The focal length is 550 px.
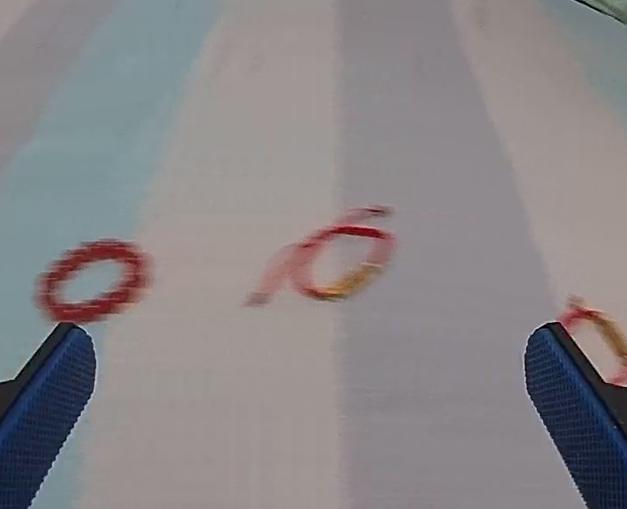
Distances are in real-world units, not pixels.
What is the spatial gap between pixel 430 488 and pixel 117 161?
1.140ft

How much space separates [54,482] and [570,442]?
0.917 ft

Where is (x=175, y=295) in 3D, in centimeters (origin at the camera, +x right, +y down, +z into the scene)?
(-9.1, 2.9, 35.1)

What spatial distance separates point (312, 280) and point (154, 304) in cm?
10.4

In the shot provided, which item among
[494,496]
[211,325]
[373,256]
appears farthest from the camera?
[373,256]

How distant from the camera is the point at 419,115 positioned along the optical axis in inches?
18.81

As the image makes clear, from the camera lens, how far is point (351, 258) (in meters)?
0.370

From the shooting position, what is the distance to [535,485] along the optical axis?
27.2 cm

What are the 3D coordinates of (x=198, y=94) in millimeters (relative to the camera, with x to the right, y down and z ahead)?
(-111, -152, 498)

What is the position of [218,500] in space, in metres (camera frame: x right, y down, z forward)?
(-0.050, 0.134, 0.270)

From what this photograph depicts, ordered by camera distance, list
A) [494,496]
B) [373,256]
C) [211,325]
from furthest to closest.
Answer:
1. [373,256]
2. [211,325]
3. [494,496]

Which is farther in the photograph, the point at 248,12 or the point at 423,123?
the point at 248,12

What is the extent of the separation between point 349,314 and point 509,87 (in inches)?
12.61

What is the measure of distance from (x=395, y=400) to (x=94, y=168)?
0.305m

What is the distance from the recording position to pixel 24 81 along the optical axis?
0.519 meters

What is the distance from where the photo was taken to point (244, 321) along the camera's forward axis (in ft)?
1.114

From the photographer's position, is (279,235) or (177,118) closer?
(279,235)

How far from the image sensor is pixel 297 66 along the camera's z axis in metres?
0.531

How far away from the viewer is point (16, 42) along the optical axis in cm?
57.5

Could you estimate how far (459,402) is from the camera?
1.003ft

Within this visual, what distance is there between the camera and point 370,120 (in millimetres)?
474

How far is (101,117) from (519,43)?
473 millimetres

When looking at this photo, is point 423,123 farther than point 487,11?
No
